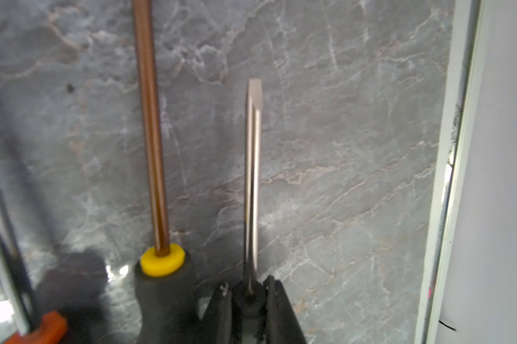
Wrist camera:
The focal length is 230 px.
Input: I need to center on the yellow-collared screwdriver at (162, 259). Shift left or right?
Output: Left
